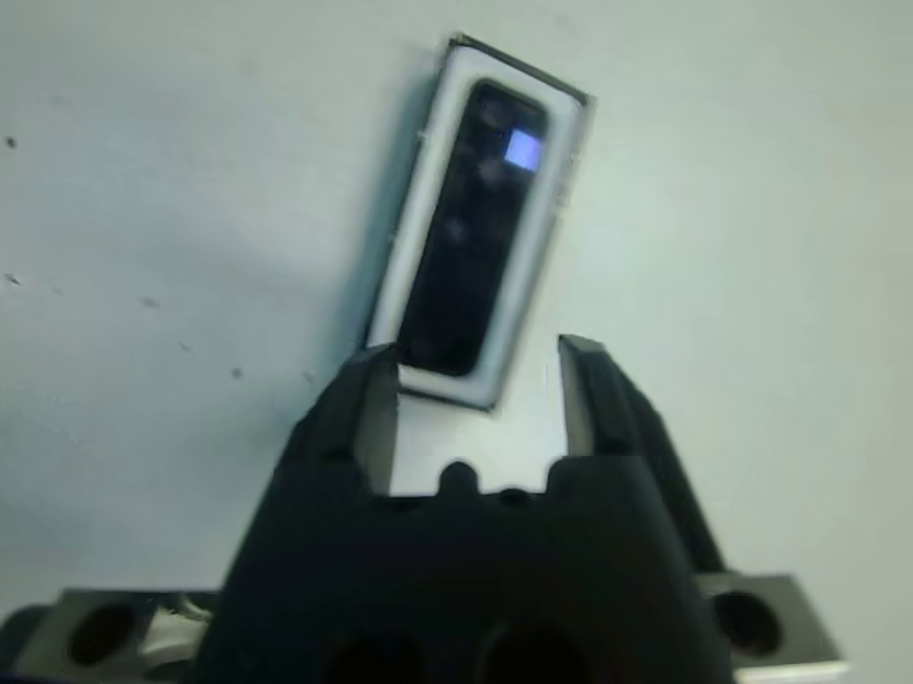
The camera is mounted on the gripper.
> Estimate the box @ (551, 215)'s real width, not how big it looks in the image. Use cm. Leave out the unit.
4.6
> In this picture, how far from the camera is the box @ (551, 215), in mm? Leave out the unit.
130
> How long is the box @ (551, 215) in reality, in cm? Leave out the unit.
10.3
